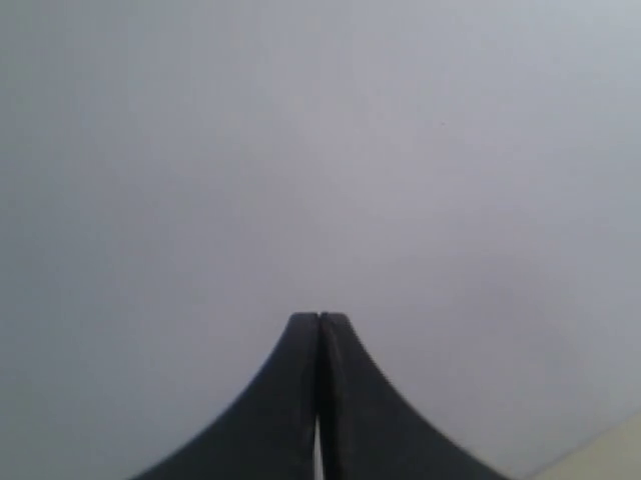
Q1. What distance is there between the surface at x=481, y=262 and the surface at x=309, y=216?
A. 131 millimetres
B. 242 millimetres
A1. B.

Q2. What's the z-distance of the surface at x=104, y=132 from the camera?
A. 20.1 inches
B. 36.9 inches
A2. A.

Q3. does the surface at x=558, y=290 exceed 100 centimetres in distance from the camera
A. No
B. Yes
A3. A.

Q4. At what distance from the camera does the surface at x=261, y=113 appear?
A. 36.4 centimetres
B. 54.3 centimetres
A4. B.

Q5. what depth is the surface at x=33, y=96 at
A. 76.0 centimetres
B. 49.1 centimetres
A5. B.

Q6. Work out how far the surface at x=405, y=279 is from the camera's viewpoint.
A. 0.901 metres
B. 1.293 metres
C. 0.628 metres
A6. C.

